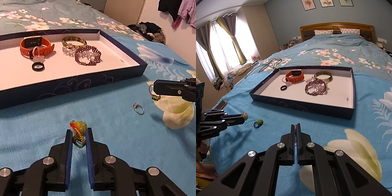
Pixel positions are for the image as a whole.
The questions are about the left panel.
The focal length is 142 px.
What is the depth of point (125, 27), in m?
0.930
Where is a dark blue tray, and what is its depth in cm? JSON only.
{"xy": [67, 87], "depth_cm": 20.2}
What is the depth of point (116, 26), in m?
0.894
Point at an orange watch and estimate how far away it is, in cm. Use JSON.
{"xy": [25, 51], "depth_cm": 25.1}
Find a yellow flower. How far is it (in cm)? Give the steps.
Position in the image: (78, 129)
Edges: (78, 120), (78, 147)
Span in the image = 147 - 120 = 27 px
Real span: about 2.5 cm
Distance from the camera = focal length * real span / span in the image = 142 * 2.5 / 27 = 13.1 cm
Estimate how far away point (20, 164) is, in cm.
12.4
